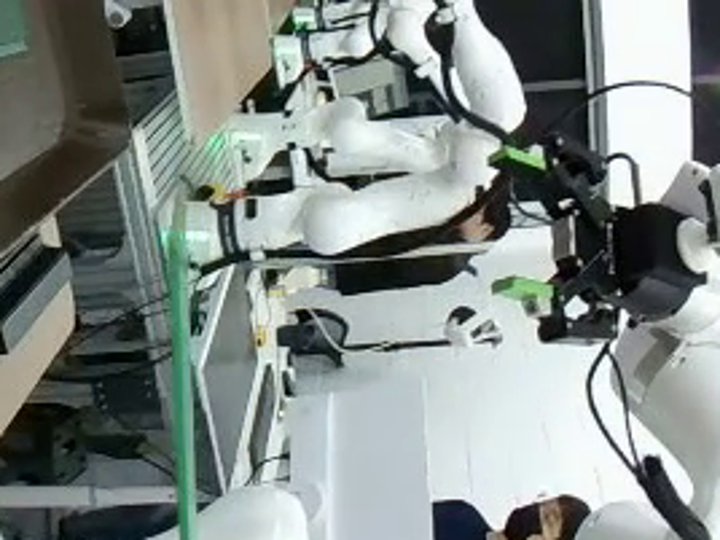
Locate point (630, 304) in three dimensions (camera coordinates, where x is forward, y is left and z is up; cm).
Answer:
(69.7, -19.9, -2.3)

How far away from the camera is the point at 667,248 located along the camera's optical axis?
2.209ft

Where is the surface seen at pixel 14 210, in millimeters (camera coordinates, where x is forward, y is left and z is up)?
(415, 154, 28)

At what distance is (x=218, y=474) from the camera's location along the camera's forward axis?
209.4 cm

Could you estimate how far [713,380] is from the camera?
29.57 inches

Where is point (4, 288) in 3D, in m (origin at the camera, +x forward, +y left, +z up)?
(0.828, 0.317, -0.015)

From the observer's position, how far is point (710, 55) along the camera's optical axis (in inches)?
226.17

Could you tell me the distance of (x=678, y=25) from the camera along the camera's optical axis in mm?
5711

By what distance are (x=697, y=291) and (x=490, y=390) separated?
13.203 feet

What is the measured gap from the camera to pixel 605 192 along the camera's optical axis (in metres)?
0.721

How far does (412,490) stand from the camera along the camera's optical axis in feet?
8.010

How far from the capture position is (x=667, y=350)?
2.560ft

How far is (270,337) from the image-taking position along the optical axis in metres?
2.874

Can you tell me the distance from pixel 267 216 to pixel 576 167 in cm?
132.4
